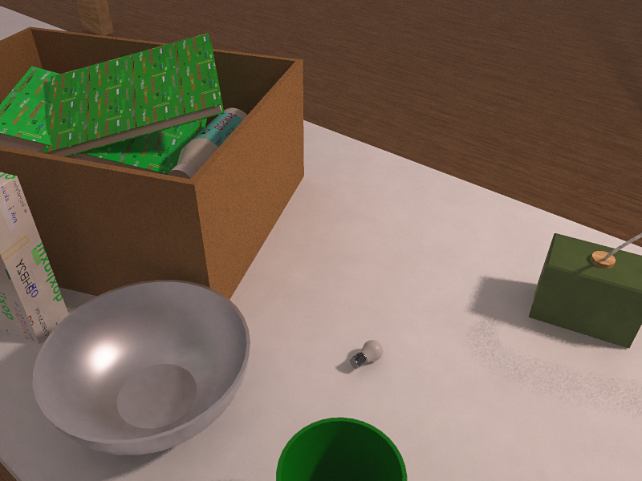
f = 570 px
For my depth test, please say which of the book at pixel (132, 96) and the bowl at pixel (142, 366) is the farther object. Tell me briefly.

The book is farther.

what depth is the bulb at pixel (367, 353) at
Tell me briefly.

Roughly 0.541m from the viewpoint.

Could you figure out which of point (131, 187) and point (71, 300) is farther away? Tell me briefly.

Point (71, 300) lies farther out.

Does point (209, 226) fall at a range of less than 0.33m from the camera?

No

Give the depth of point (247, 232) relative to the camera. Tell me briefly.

0.635m from the camera.

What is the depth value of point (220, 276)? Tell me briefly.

Roughly 0.581m from the viewpoint.

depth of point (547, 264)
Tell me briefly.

0.557m, roughly.

